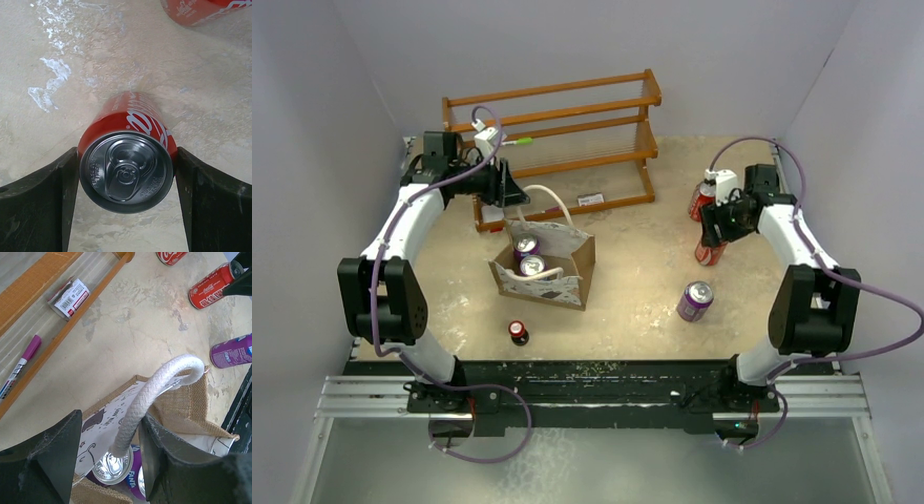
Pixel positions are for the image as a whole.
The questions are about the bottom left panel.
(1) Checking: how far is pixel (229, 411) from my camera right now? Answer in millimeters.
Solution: Along the camera's viewing axis, pixel (229, 411) is 540mm out.
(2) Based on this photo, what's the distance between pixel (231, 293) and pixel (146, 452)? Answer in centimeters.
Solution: The vector from pixel (231, 293) to pixel (146, 452) has a length of 45.9cm.
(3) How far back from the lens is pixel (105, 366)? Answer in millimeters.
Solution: The depth of pixel (105, 366) is 374mm.
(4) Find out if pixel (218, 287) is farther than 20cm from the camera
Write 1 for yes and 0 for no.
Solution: 1
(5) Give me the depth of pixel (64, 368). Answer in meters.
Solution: Along the camera's viewing axis, pixel (64, 368) is 0.334m out.
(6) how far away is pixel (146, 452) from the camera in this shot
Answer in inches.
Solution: Pixel (146, 452) lies at roughly 4.2in from the camera.
